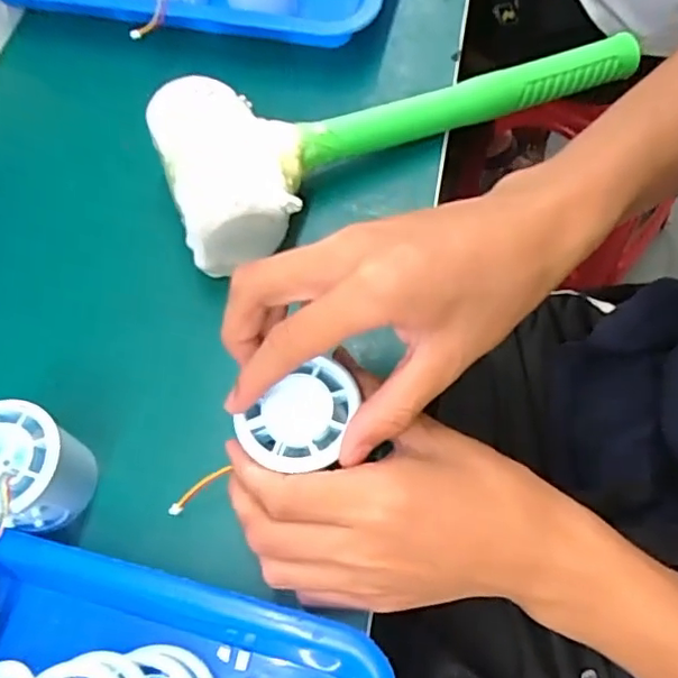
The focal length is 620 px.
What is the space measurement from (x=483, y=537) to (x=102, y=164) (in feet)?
1.162

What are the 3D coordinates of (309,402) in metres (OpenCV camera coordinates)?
(-0.014, 0.029, 0.284)

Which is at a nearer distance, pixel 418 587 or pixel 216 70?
pixel 418 587

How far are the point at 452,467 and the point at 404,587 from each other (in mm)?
57

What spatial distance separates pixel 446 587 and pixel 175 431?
6.59 inches

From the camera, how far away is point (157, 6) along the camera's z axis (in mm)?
445

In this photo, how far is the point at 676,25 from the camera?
0.664m

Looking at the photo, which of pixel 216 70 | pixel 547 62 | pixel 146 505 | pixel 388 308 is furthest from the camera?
pixel 216 70

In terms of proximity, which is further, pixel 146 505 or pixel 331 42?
pixel 331 42

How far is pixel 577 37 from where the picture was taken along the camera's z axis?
28.73 inches

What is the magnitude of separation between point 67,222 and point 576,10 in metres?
0.623

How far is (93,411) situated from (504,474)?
23.1 cm

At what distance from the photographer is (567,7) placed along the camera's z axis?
0.723m

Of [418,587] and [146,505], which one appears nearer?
[418,587]

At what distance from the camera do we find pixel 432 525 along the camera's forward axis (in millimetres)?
254

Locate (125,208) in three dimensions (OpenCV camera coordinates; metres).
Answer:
(-0.141, -0.086, 0.411)

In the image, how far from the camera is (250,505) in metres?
0.277

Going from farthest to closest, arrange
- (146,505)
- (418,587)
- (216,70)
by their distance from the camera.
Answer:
(216,70), (146,505), (418,587)

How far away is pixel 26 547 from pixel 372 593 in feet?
0.524

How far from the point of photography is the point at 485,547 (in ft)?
0.856

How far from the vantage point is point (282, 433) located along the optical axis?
0.281 m

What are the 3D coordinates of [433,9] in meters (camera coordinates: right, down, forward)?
(0.073, -0.254, 0.479)

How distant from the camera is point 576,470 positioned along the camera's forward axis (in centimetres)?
47.7
